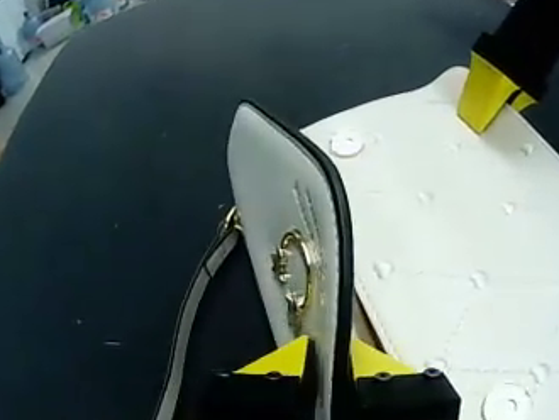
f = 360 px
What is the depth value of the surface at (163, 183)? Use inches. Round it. About 10 in.
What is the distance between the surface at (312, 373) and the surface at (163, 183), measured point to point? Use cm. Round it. About 19 cm.
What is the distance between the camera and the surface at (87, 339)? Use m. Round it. About 0.19 m.
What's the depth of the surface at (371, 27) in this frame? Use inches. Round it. About 13 in.
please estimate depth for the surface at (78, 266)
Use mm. About 219 mm.
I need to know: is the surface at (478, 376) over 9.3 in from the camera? No.
